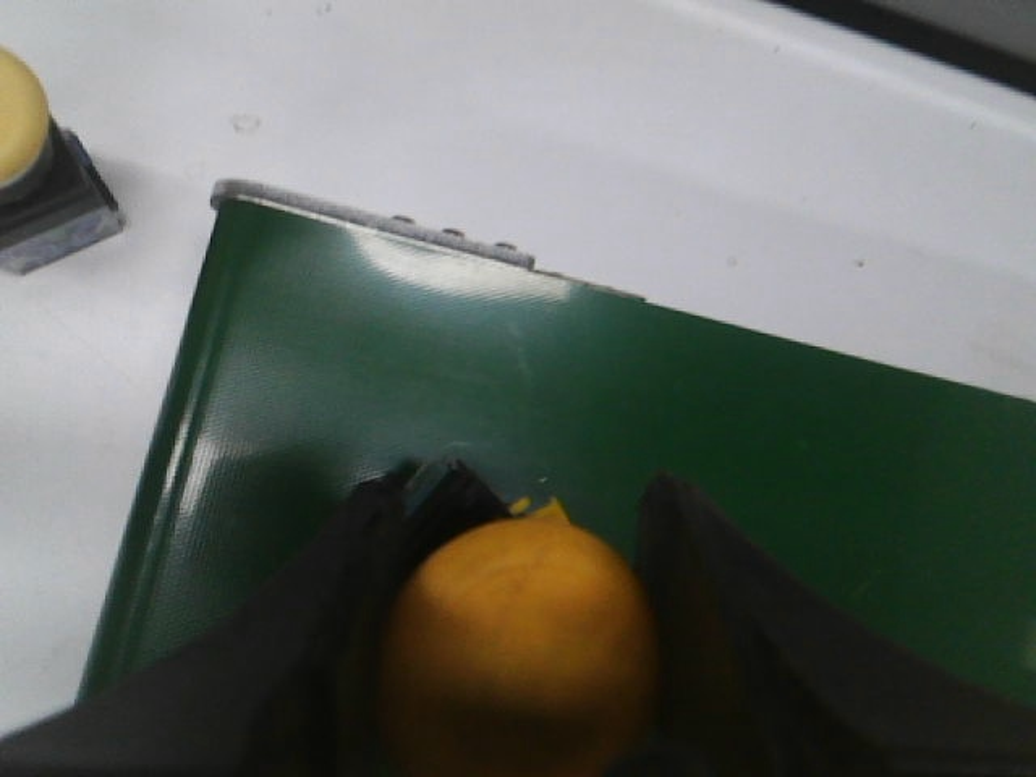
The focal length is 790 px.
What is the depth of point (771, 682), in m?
0.08
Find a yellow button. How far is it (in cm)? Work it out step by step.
Pixel: (23, 97)
Opposite edges: (24, 63), (24, 174)
Span in the image = 174 − 63 = 111 px
True span ≈ 2.5 cm
Distance from the camera = focal length × true span / span in the image = 790 × 2.5 / 111 = 17.8 cm
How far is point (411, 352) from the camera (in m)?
0.20
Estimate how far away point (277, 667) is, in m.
0.07
